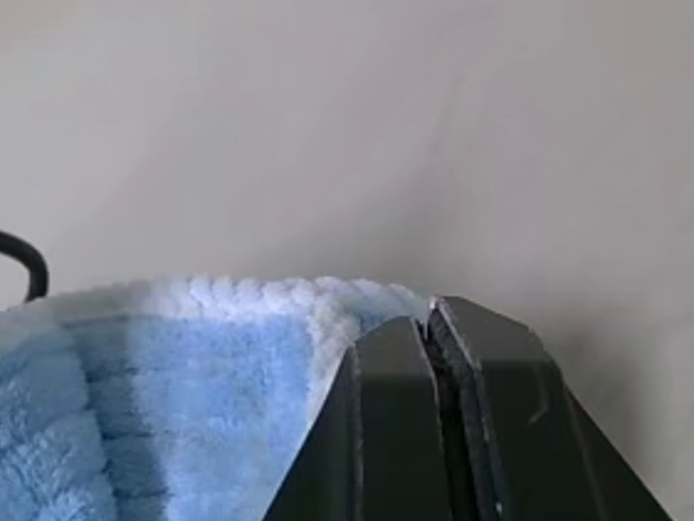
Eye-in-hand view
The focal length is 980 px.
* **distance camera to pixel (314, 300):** 16 cm
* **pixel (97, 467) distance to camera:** 17 cm
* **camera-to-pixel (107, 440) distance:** 17 cm
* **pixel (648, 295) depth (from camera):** 18 cm
